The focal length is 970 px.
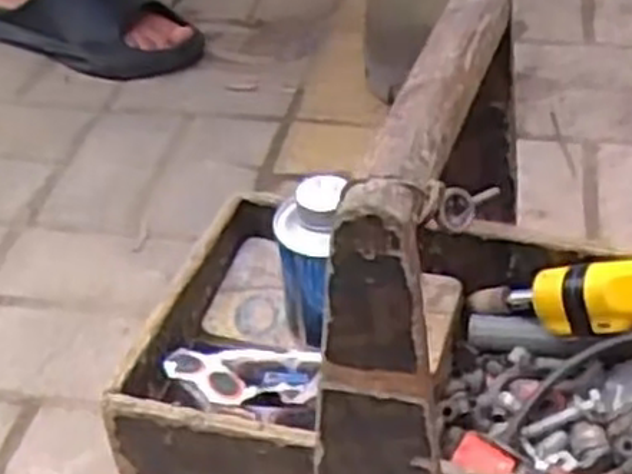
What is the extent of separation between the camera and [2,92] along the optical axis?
1.04 m

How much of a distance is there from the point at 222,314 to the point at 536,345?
222 mm

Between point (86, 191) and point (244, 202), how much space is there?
0.24 meters

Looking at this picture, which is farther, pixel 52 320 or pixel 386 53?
pixel 386 53

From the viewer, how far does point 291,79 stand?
1.04 meters

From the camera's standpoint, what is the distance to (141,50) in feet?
3.46

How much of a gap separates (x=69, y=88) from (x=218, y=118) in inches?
6.84

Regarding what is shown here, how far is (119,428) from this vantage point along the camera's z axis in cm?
57.7

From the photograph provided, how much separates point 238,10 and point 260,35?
6.0 centimetres

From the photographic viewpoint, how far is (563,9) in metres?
1.13

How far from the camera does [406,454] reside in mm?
497

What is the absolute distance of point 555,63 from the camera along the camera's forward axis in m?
1.05

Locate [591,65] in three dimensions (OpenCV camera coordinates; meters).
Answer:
(0.296, -0.185, 1.040)

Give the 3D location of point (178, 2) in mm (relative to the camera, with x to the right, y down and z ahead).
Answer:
(-169, -289, 1219)

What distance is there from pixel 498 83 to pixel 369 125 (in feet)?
1.20

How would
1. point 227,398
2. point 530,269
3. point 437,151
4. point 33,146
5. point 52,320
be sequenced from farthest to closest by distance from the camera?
point 33,146 → point 52,320 → point 530,269 → point 227,398 → point 437,151

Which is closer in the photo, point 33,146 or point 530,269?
point 530,269

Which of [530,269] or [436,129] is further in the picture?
[530,269]

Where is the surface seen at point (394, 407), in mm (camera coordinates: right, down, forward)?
(39, 85, 481)

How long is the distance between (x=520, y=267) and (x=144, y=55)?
54.2 cm

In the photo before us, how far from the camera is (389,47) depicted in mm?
980

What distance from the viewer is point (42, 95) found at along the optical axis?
40.88 inches

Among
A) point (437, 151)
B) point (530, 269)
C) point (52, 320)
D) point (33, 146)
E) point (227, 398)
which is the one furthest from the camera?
point (33, 146)
